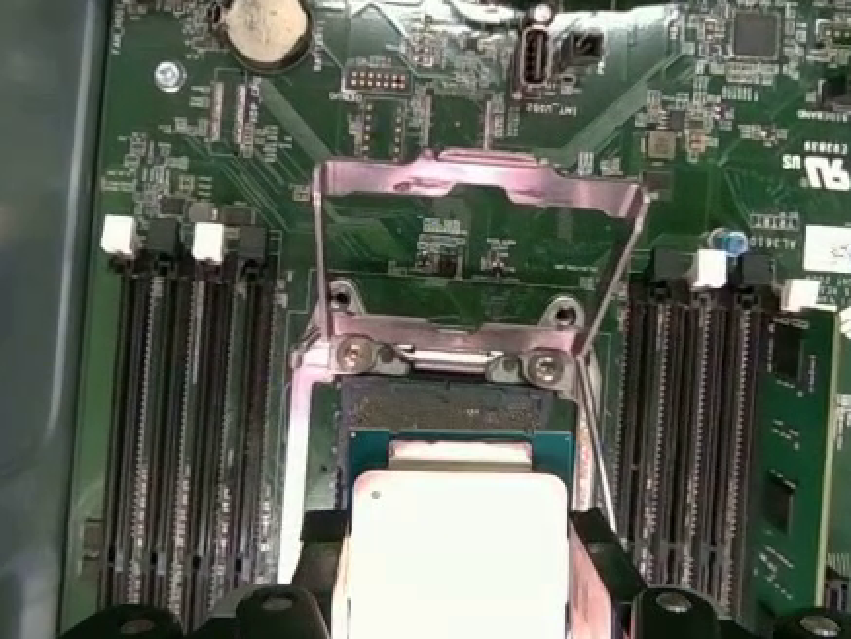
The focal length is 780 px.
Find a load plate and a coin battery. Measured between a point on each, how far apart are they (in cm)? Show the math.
Load plate: pixel (476, 232), depth ≈ 19.2 cm
Coin battery: pixel (267, 28), depth ≈ 18.7 cm
Gap across the image ≈ 7.1 cm
Depth gap = 19.2 − 18.7 = 0.5 cm
Distance = √(gap across the image² + depth gap²) = √(7.1² + 0.5²) = 7.1 cm
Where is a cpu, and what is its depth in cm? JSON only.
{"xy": [448, 554], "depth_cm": 14.9}
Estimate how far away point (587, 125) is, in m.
0.194
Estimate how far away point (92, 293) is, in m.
0.187
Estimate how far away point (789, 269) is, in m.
0.194
